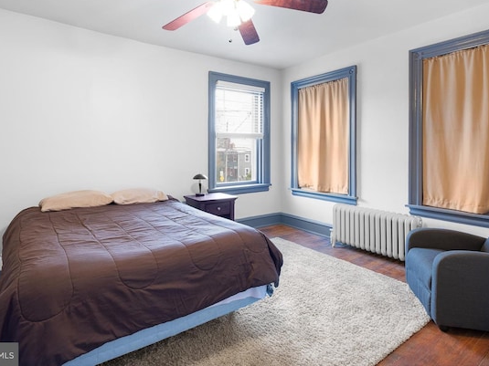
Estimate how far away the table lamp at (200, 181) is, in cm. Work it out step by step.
Opposite edges: (198, 173), (202, 196)
Actual span ≈ 31.4 cm
Span in pixels = sqrt((202 - 198)^2 + (196 - 173)^2) = 23 px
Focal length ≈ 300 px
Distance from the camera = focal length * actual span / span in pixels = 300 * 31.4 / 23 = 409.6 cm
